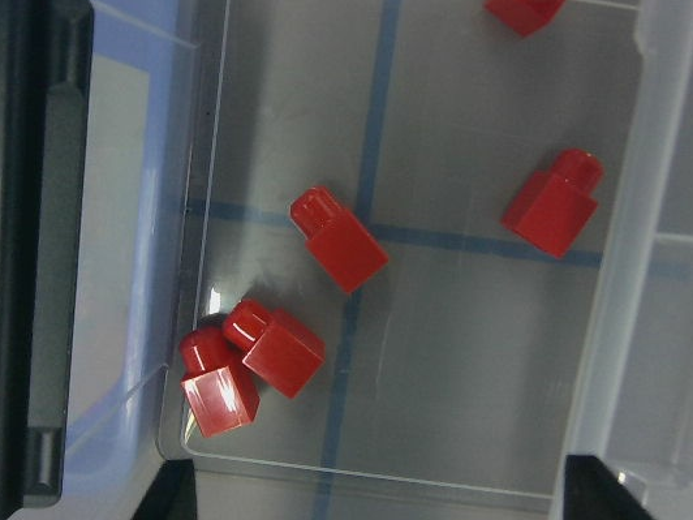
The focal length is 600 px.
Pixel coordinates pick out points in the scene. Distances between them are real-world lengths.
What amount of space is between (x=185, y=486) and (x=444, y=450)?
0.28 meters

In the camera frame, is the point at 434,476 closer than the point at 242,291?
No

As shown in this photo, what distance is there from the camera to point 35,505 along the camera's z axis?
0.692 ft

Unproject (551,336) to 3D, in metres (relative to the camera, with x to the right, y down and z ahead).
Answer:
(0.127, 0.048, 0.379)

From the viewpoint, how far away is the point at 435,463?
39.4 centimetres

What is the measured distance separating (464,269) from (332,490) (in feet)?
0.55

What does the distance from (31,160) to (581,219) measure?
0.27 meters

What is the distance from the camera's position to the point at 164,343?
36.5 centimetres

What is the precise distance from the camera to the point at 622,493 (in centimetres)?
12.6

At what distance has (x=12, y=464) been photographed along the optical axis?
20.1 cm

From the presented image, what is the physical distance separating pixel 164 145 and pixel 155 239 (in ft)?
0.17

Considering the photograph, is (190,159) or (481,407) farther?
(481,407)

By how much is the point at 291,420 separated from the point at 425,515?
11.1cm

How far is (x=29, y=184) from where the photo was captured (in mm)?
187

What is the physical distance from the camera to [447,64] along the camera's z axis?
1.128 feet

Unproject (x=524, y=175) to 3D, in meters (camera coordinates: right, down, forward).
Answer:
(0.104, -0.050, 0.358)

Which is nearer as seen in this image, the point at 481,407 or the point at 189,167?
the point at 189,167

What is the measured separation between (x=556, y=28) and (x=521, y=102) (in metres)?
0.04

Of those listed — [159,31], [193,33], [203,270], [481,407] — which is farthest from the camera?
[481,407]

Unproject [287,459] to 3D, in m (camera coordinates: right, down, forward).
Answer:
(-0.038, 0.128, 0.389)

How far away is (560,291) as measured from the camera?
0.37 m

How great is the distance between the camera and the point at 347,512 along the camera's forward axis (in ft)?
1.30

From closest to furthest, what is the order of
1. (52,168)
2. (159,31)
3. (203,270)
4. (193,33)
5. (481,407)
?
1. (52,168)
2. (159,31)
3. (193,33)
4. (203,270)
5. (481,407)
